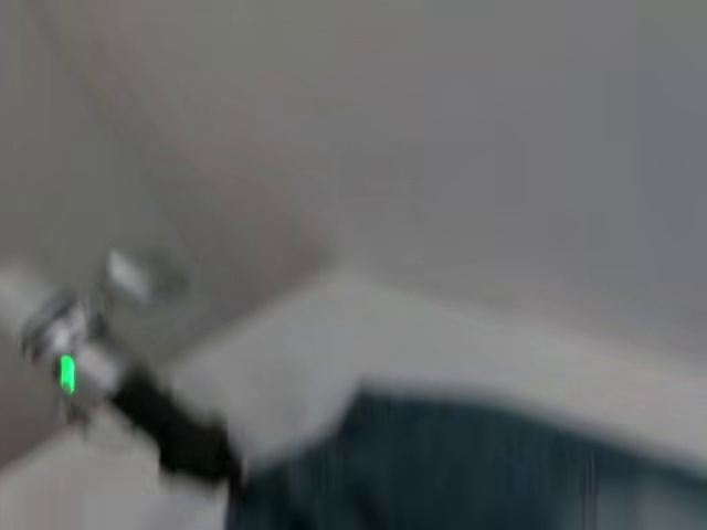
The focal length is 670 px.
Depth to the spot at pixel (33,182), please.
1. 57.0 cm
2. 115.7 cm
2. 115.7 cm
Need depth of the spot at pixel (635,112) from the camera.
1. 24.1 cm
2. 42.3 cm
2. 42.3 cm
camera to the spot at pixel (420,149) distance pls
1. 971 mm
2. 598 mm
2. 598 mm
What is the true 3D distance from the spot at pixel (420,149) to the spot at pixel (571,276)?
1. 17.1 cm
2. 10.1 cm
1. 17.1 cm
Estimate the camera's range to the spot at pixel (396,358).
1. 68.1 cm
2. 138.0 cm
1. 68.1 cm
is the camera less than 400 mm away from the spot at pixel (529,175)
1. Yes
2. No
2. No
